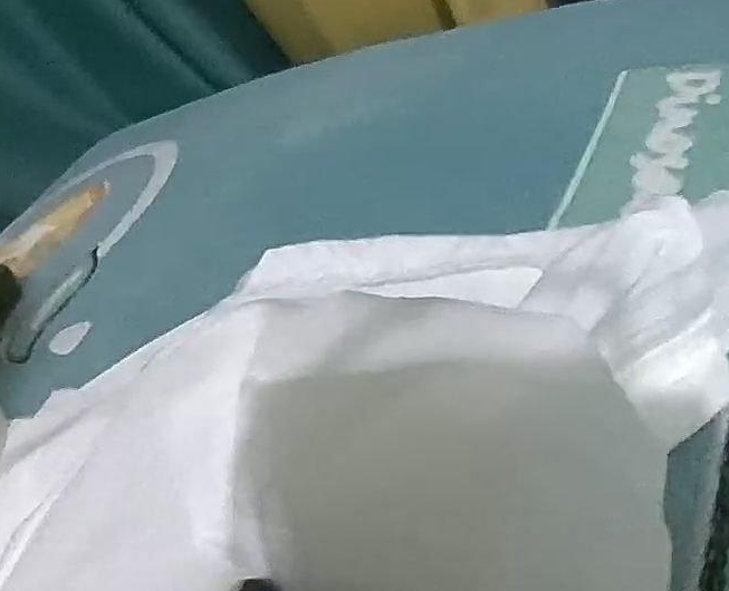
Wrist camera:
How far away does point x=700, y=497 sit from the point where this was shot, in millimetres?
About 118 mm.
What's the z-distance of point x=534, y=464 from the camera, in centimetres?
About 10.7 cm.
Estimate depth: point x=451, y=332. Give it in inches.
About 5.3 in.
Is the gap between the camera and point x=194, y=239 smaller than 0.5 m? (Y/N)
Y.
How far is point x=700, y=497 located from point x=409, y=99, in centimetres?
About 28.5 cm.
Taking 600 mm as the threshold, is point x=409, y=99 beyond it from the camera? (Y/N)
N.
